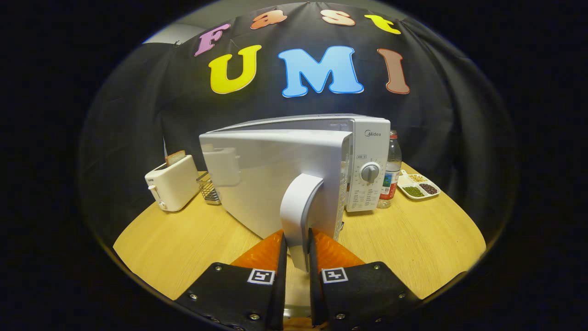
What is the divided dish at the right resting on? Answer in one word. Table
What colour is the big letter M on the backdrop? Light blue
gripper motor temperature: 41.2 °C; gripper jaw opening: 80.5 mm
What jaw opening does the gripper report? The gripper reports a jaw opening of 80.5 mm.
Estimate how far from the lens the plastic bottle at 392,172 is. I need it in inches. Around 11.5 inches
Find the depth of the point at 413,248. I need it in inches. Around 7.6 inches
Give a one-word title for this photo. Kitchenware
